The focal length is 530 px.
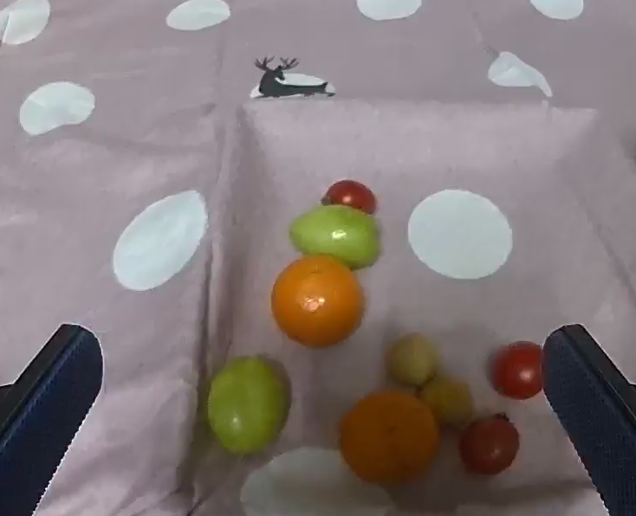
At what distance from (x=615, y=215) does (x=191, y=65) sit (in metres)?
0.367

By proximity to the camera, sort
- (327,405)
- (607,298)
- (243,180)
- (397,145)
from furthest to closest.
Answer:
(397,145), (243,180), (607,298), (327,405)

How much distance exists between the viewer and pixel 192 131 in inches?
14.34

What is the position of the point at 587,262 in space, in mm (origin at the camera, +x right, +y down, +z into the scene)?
(165, 8, 301)

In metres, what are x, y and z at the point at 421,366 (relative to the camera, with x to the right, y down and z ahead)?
(0.050, 0.054, 0.254)

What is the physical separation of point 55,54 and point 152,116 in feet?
0.525

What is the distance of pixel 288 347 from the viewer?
0.922 ft

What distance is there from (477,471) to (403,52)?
1.222 ft

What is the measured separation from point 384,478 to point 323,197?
175 mm

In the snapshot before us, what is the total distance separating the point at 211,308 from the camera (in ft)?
0.884

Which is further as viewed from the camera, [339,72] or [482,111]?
[339,72]

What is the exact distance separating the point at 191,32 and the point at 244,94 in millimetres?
131

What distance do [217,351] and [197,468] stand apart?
0.208 ft

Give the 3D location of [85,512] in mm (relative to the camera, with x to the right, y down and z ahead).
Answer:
(-102, 118, 204)

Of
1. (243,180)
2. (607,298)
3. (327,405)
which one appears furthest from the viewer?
(243,180)

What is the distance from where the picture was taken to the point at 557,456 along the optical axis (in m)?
0.236

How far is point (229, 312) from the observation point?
0.280m

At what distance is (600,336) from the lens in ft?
0.893

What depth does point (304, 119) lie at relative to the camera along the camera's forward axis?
0.363 metres

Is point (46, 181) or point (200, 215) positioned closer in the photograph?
point (200, 215)

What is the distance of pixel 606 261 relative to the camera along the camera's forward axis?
11.58 inches

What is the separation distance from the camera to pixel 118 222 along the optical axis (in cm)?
32.7

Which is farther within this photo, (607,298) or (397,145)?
(397,145)
